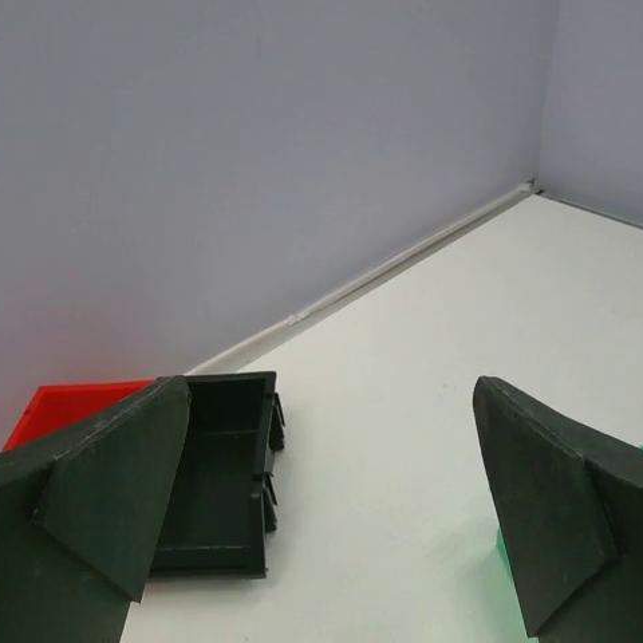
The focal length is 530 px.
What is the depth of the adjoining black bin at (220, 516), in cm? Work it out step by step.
Physical size: about 17.6 cm
Edges: (209, 573), (245, 374)
Apparent size = sqrt((245 - 209)^2 + (573 - 374)^2) = 202 px
Depth = focal length * physical size / apparent size = 530 * 17.6 / 202 = 46.2 cm
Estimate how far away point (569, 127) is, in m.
0.876
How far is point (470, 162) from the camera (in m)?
0.832
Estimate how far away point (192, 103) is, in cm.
50.3
